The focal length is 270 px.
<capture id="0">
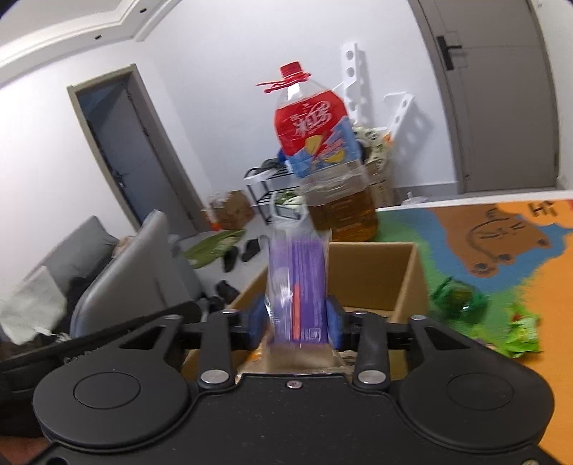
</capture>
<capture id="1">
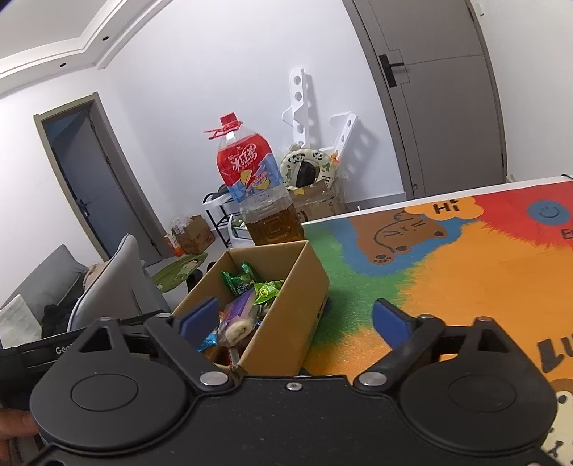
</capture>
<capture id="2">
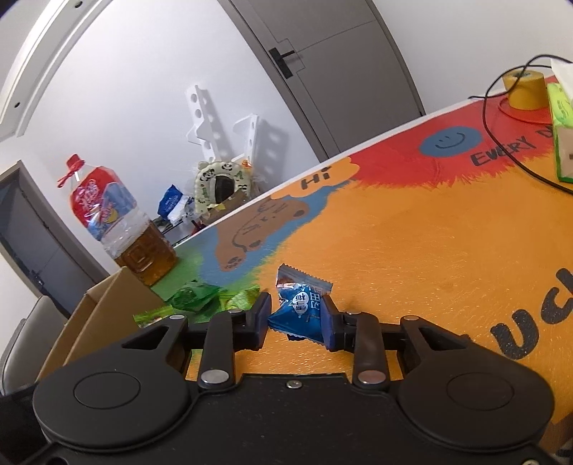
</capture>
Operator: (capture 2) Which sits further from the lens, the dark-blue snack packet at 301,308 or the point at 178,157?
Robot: point at 178,157
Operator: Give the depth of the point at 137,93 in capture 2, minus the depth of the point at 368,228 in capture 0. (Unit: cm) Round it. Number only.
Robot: 109
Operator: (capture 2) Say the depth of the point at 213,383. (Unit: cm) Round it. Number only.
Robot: 5
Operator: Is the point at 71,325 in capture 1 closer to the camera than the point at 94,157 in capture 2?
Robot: Yep
